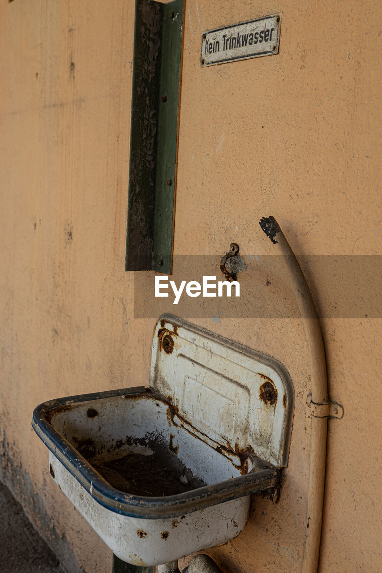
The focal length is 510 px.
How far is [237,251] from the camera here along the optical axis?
121 centimetres

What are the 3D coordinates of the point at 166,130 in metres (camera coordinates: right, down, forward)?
(-0.07, -0.43, 1.42)

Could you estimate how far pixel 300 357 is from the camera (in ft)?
3.43

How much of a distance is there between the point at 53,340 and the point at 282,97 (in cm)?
149

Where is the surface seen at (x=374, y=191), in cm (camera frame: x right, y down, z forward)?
(32, -16, 89)

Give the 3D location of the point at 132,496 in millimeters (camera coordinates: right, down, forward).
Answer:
(-106, 383, 932)

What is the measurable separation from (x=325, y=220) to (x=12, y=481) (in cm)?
239

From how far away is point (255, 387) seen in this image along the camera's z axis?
1127 millimetres

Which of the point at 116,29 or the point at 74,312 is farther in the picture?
the point at 74,312

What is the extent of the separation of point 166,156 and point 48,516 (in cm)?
179

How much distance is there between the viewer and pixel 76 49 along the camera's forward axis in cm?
185

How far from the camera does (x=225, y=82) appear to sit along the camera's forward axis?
121 cm

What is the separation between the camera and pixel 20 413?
2514mm

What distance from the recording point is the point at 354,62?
2.99 ft

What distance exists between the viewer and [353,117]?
918 millimetres

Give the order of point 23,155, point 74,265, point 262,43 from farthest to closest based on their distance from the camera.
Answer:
point 23,155, point 74,265, point 262,43

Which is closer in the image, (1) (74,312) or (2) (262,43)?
(2) (262,43)

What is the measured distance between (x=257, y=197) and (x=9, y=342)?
1876mm

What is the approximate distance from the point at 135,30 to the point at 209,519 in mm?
1218

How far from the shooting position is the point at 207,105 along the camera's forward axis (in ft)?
4.18

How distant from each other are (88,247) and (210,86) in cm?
81

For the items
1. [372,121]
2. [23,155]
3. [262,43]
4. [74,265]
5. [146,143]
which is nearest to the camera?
[372,121]
